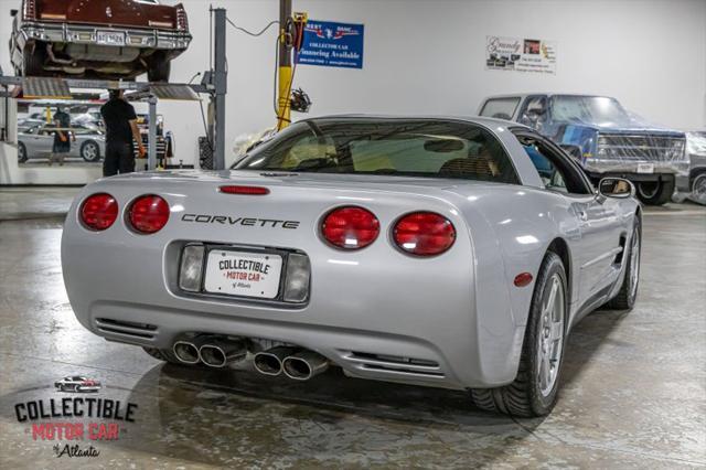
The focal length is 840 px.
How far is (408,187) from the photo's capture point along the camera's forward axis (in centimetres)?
259

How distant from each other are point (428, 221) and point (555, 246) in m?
0.85

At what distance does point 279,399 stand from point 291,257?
0.74 m

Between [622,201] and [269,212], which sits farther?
[622,201]

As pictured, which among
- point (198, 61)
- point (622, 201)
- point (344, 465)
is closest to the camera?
point (344, 465)

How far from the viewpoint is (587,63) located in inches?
746

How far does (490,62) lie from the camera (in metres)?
18.3

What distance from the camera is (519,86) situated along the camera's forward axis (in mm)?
18562

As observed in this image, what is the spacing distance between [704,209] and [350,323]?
1306 cm

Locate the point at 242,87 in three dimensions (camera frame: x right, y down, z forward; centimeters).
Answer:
(-216, -287, 1645)

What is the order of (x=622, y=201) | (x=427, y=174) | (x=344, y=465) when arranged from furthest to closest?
(x=622, y=201)
(x=427, y=174)
(x=344, y=465)

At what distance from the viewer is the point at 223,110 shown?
9.80m

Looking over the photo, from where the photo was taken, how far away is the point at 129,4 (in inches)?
334

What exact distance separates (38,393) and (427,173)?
1.64 metres

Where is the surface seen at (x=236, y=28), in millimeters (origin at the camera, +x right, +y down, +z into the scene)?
(-2256, -4010, 16359)

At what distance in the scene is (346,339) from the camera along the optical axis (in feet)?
8.18

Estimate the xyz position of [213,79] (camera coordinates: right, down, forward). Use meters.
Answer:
(-1.60, -1.78, 9.66)

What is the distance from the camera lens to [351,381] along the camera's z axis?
10.9 feet

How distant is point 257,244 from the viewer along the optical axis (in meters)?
2.55

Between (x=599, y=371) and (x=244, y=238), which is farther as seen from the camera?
(x=599, y=371)

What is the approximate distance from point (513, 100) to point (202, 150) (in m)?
5.20

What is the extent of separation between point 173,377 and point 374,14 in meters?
14.9

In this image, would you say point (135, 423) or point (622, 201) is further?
point (622, 201)
